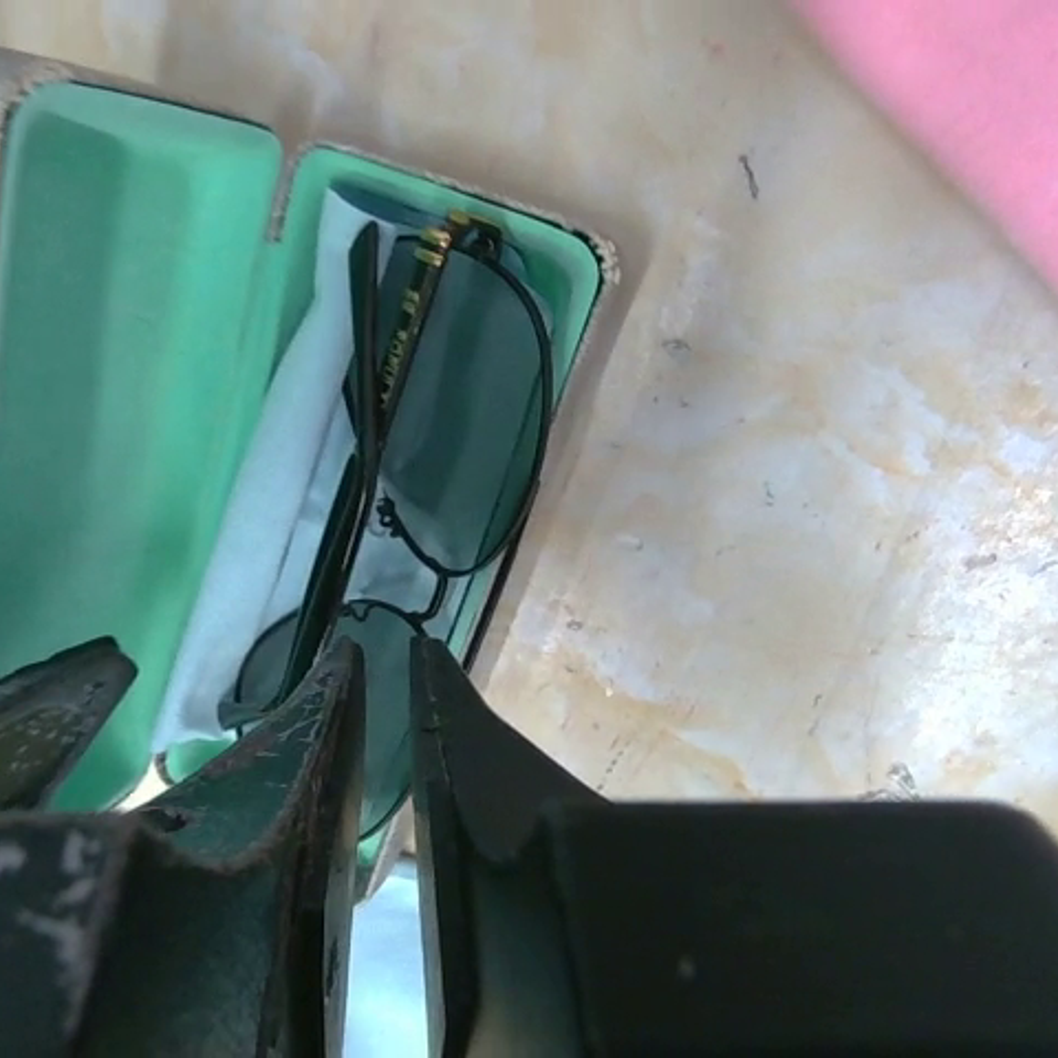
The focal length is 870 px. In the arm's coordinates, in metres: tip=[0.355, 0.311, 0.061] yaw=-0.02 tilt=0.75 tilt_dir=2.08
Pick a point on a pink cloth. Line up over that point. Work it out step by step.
Pink cloth: at (1001, 87)
Going straight down, the gripper lands at: (450, 607)
Error right in the picture: about 0.080 m
Error up in the picture: about 0.088 m
Picture right, in the arm's axes = (cos(yaw), sin(yaw)) = (cos(-0.02), sin(-0.02)) = (1.000, -0.020)
Picture up, in the arm's axes = (-sin(yaw), cos(yaw)) = (0.020, 1.000)
Move = error right * picture right + error up * picture up = 0.080 * (1.000, -0.020) + 0.088 * (0.020, 1.000) = (0.082, 0.086) m
Target = tip + move = (0.355, 0.311) + (0.082, 0.086) = (0.437, 0.397) m
Length of the move = sqrt(0.082^2 + 0.086^2) = 0.119 m
Lined up before the move (within 0.02 m)? 0.119 >= 0.02, so no
